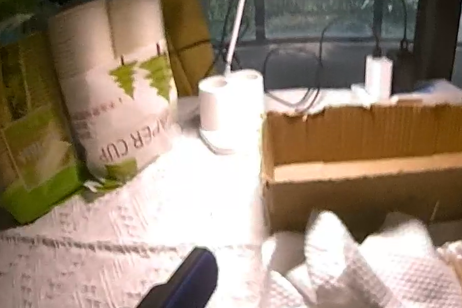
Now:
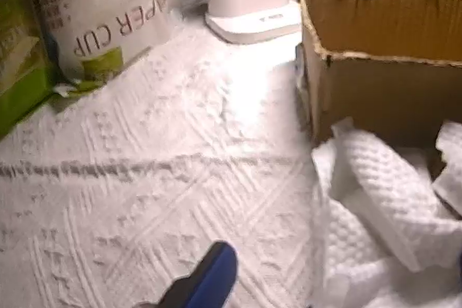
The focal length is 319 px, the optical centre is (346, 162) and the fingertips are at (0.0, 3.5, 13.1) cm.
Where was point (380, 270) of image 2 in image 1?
out of view
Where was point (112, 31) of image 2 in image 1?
[128, 145]
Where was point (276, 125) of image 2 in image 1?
[249, 221]
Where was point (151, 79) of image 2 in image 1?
[160, 183]
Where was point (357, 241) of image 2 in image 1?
[289, 295]
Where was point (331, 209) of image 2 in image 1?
[272, 276]
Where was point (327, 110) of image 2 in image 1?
[273, 214]
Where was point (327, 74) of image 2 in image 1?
[270, 193]
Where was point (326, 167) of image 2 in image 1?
[269, 250]
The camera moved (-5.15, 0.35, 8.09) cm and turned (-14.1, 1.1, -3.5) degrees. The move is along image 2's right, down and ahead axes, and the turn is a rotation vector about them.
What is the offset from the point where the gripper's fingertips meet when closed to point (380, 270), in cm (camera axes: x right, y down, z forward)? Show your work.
Same point in image 1: out of view, so can't triangulate
Depth by eye ≈ 11.3 cm
Right of the camera ≈ 1.2 cm
Down from the camera ≈ 4.0 cm
Offset = (right, down, depth) - fingertips = (1.2, 4.0, 11.3) - (0.0, 3.5, 13.1) = (1.2, 0.5, -1.8) cm
Between the fingers? yes
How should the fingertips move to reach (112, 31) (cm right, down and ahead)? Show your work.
Same point in image 1: (128, 145)
Lens distortion: too large to triangulate
Depth by eye ≈ 19.6 cm
Right of the camera ≈ -19.5 cm
Down from the camera ≈ -10.9 cm
Offset = (right, down, depth) - fingertips = (-19.5, -10.9, 19.6) - (0.0, 3.5, 13.1) = (-19.5, -14.4, 6.5) cm
Between the fingers? no
